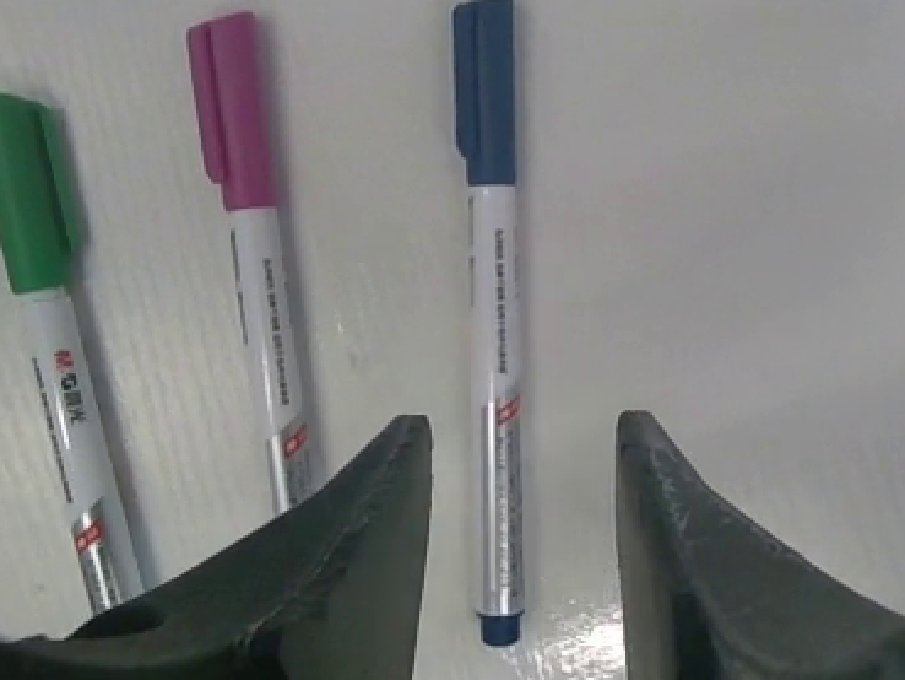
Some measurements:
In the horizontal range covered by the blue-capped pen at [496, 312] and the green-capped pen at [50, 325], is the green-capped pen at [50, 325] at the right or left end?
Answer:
left
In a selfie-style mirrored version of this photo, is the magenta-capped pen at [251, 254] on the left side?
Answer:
no
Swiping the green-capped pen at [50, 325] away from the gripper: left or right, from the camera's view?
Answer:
left
